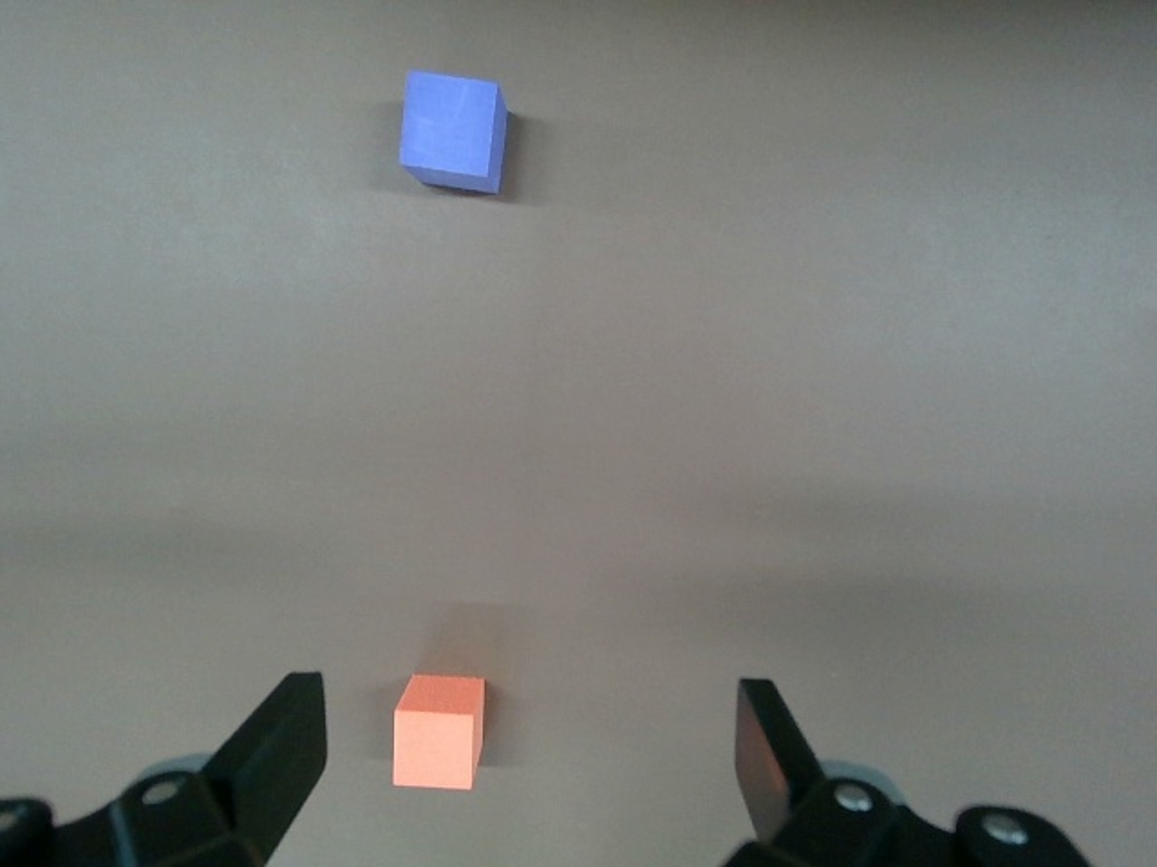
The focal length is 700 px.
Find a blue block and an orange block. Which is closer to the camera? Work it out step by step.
Blue block: at (452, 116), depth ≈ 45.1 cm
Orange block: at (440, 708), depth ≈ 53.4 cm
Depths: 45.1 < 53.4
Answer: blue block
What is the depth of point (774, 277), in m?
0.527
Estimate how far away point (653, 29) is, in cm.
49.8
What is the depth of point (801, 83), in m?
0.505
